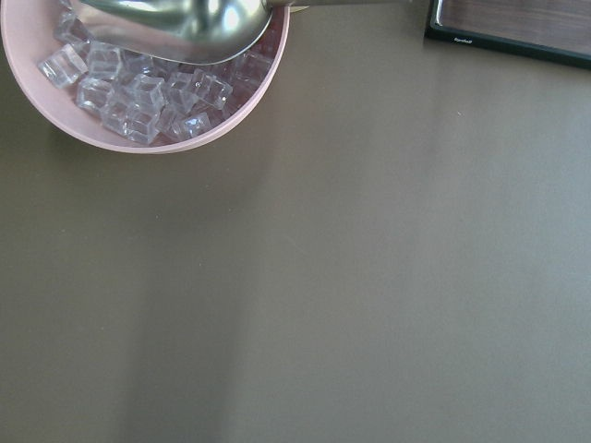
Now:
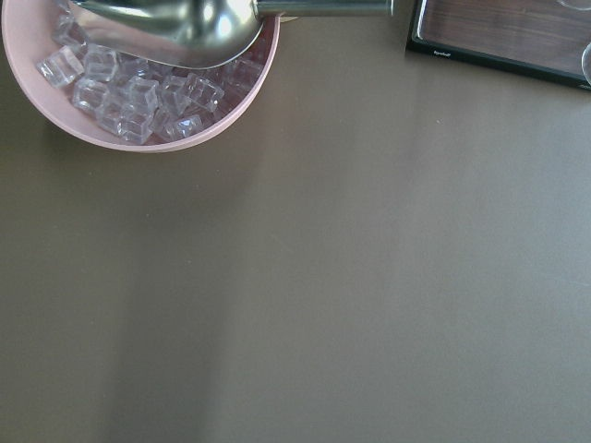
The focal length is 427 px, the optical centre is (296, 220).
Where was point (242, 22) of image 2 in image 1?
[249, 13]
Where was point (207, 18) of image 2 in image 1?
[212, 10]
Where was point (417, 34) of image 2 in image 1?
[437, 20]
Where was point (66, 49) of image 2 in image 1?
[69, 47]
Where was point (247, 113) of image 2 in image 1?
[257, 110]
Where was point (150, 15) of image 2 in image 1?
[154, 8]
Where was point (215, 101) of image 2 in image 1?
[223, 98]
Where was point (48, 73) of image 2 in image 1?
[50, 73]
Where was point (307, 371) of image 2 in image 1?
[325, 377]
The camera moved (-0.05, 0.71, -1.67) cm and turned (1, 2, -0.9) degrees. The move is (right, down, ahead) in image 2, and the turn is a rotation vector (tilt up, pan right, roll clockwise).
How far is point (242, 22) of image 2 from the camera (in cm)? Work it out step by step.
Match in image 1: (249, 13)
Lens distortion: small
With the camera's turn undone = (249, 13) rotated by (-1, -2, 0.9) degrees = (237, 20)
Disparity in x = 237 - 242 = -5 px, too small to triangulate
Estimated depth ~ 30.2 cm
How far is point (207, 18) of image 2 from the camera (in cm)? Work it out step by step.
Match in image 1: (212, 10)
Lens distortion: small
With the camera's turn undone = (212, 10) rotated by (-1, -2, 0.9) degrees = (200, 16)
Disparity in x = 200 - 207 = -7 px, too small to triangulate
Estimated depth ~ 29.7 cm
